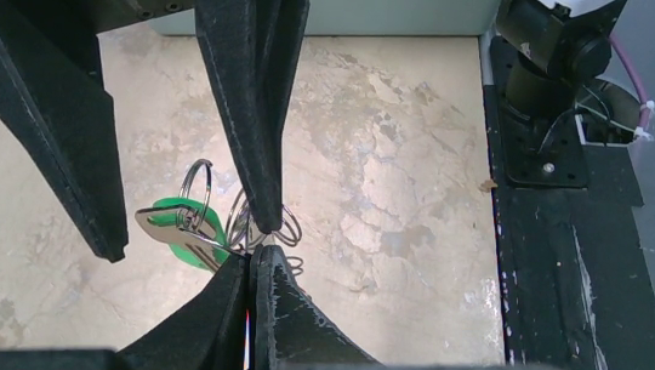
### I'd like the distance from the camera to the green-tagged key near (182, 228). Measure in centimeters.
I'd say 16.4 cm.

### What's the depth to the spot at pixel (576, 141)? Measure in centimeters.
I'd say 50.7 cm.

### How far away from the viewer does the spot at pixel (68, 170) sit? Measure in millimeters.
The spot at pixel (68, 170) sits about 130 mm away.

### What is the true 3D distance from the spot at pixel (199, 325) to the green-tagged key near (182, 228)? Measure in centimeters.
Somewhere around 7.7 cm.

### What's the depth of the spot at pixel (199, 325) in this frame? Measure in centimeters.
About 9.1 cm.

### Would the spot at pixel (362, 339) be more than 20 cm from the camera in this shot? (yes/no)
yes

